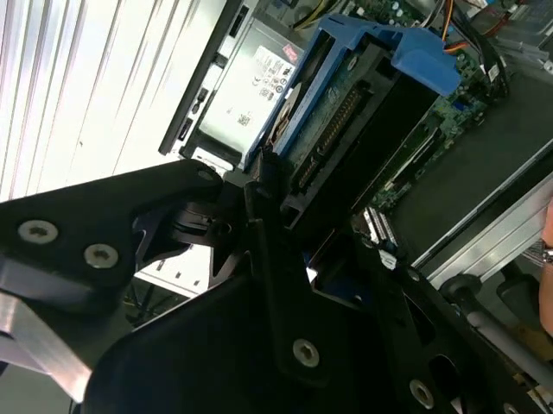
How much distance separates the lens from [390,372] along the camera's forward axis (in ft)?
0.229

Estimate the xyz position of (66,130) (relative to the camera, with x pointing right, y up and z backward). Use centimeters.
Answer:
(-31.8, 11.5, -52.0)

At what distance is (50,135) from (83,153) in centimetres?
5.2

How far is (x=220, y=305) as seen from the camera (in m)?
0.073

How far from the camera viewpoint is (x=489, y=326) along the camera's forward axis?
62.2 centimetres

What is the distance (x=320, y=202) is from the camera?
11.8 centimetres

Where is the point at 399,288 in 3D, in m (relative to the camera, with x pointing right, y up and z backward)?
(0.036, -0.024, -0.099)

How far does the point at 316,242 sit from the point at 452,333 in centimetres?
5.1

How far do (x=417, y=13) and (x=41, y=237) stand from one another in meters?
0.469

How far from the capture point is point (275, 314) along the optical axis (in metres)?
0.069

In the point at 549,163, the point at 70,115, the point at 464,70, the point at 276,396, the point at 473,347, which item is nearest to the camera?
the point at 276,396

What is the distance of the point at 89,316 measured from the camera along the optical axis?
66 millimetres

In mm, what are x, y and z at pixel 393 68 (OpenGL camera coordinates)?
(35, 40, -100)

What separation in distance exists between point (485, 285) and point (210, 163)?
0.715m

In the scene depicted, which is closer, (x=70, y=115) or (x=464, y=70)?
(x=464, y=70)

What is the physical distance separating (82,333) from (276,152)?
0.378 feet

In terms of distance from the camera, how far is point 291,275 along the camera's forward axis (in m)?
0.082

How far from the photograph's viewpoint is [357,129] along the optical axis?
107 millimetres

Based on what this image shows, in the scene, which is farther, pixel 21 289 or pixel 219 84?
pixel 219 84

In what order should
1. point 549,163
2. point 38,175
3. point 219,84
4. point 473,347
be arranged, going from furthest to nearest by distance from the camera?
point 38,175 → point 549,163 → point 219,84 → point 473,347

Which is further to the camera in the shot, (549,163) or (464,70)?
(464,70)

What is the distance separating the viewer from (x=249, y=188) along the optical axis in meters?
0.115
